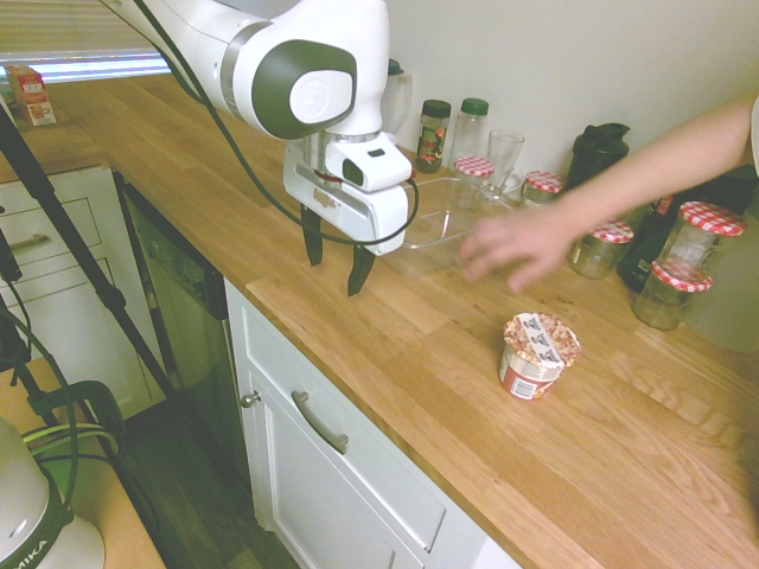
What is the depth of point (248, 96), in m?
0.396
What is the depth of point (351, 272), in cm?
59.6
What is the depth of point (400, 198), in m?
0.511
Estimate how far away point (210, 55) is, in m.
0.416
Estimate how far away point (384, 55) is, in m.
0.463
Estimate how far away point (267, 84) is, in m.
0.384
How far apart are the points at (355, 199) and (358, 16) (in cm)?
18.3
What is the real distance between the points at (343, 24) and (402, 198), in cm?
17.8
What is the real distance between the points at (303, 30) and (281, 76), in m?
0.051
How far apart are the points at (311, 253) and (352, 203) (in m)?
0.144
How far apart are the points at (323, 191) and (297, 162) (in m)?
0.060
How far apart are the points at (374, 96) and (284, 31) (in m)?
0.116
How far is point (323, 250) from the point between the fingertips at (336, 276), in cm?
4.5
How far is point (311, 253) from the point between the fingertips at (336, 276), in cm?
4.9
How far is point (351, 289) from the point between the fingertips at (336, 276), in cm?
4.9
